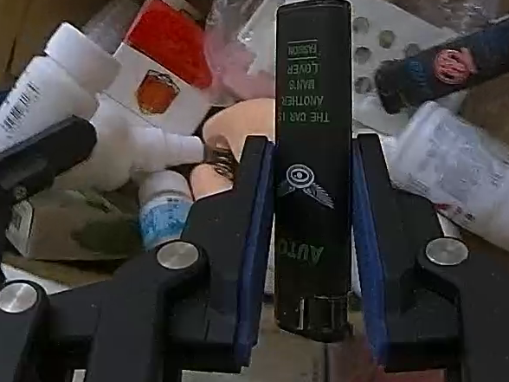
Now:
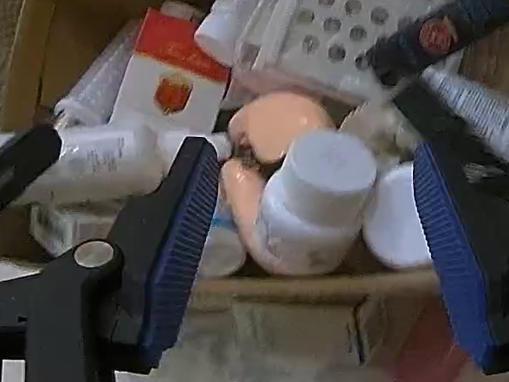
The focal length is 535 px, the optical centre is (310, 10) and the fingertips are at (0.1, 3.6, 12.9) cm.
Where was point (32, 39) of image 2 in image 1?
[10, 2]
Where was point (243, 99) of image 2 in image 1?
[226, 102]
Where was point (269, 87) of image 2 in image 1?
[256, 93]
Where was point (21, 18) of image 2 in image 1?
out of view
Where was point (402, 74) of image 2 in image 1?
[407, 102]
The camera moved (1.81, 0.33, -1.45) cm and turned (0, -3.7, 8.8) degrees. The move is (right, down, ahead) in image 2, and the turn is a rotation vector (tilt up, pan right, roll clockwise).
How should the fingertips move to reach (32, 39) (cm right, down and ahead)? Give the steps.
Same point in image 1: (10, 2)
Lens distortion: too large to triangulate
Estimated depth ≈ 29.9 cm
Right of the camera ≈ -17.2 cm
Down from the camera ≈ 1.8 cm
Offset = (right, down, depth) - fingertips = (-17.2, 1.8, 29.9) - (0.1, 3.6, 12.9) = (-17.3, -1.8, 17.0) cm
Would the fingertips close on that exact spot? no
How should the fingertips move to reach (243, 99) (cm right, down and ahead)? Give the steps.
Same point in image 1: (226, 102)
Lens distortion: small
Corrected for the turn = (226, 102) rotated by (0, 3.7, -8.8) degrees = (276, 110)
Parallax in x = 276 - 243 = 33 px
Pixels from centre = 276 - 310 = -34 px
Depth = (focal length × move right - pixels from centre × move ahead) / parallax = (535 × 1.81 - (-34) × (-1.45)) / 33 = (968.35 - 49.3) / 33 = 919.05 / 33 = 27.8 cm
Right of the camera = (x - centre x) × depth / focal length = (243 - 310) × 27.8 / 535 = -3.5 cm
Down from the camera = (y - centre y) × depth / focal length = (99 - 10) × 27.8 / 535 = 4.6 cm
Offset = (right, down, depth) - fingertips = (-3.5, 4.6, 27.8) - (0.1, 3.6, 12.9) = (-3.6, 1.0, 14.9) cm
Would the fingertips close on that exact spot? no
